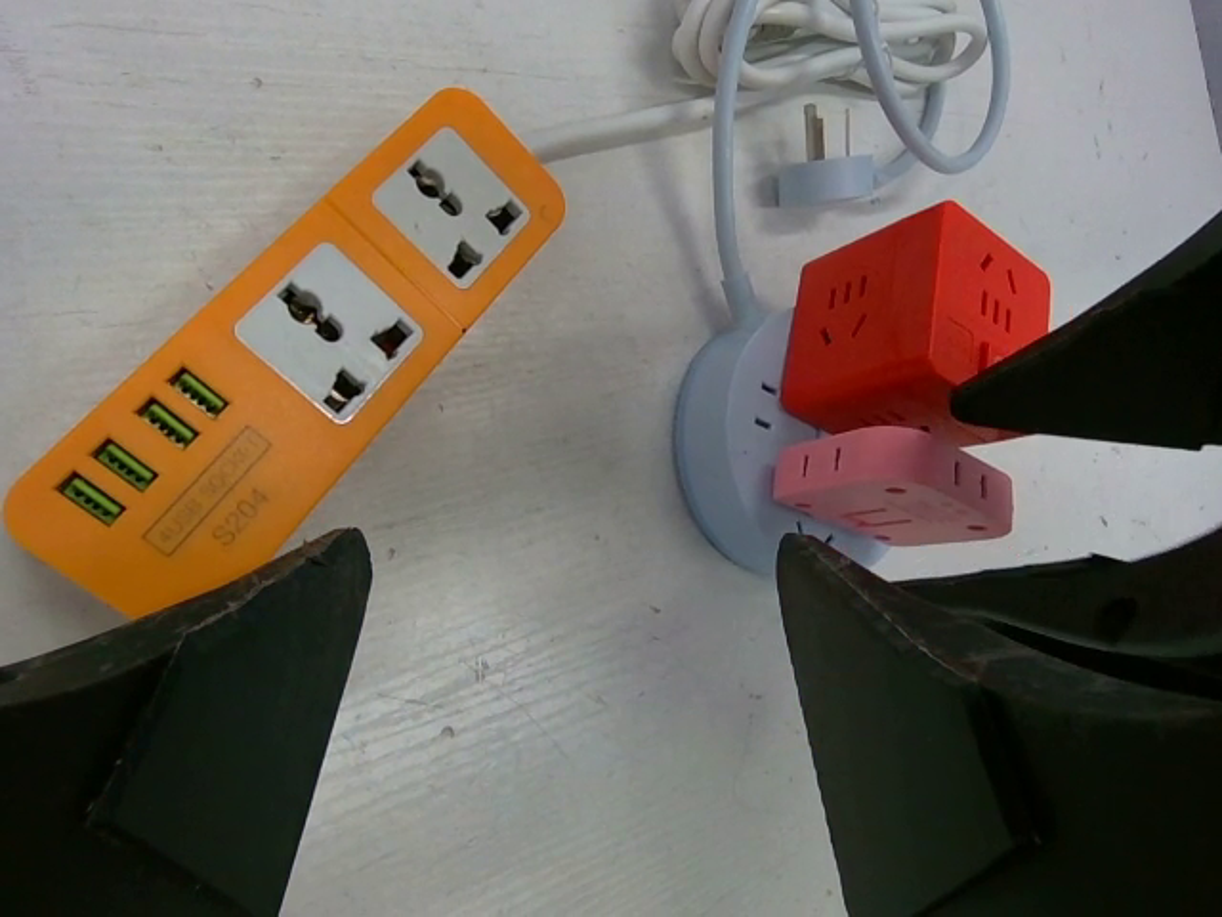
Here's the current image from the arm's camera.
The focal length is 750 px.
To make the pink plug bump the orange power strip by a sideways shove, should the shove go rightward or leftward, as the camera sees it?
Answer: Leftward.
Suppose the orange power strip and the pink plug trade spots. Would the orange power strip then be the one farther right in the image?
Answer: Yes.
